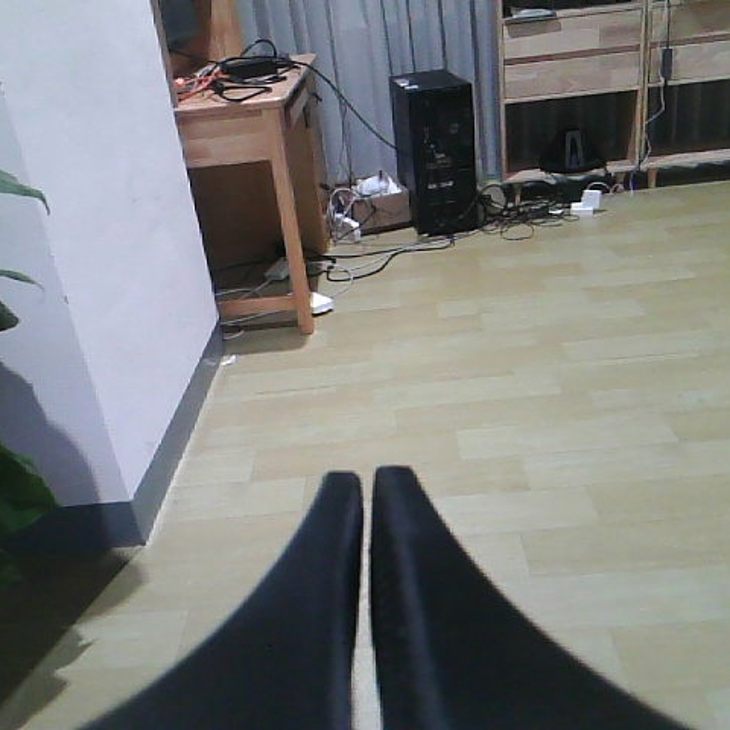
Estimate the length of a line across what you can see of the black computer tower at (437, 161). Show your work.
Physical size ≈ 65.3 cm
Edge pixels: (429, 72), (444, 233)
Size in pixels = √((444 - 429)² + (233 - 72)²) = 162 px
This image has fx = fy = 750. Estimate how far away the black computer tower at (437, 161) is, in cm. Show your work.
Depth = focal length · physical size / size in pixels = 750 · 65.3 / 162 = 302.3 cm
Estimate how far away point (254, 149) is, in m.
2.150
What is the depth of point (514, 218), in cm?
324.6
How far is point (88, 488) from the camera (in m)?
1.249
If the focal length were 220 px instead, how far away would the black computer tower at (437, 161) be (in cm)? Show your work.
Depth = focal length · physical size / size in pixels = 220 · 65.3 / 162 = 88.7 cm
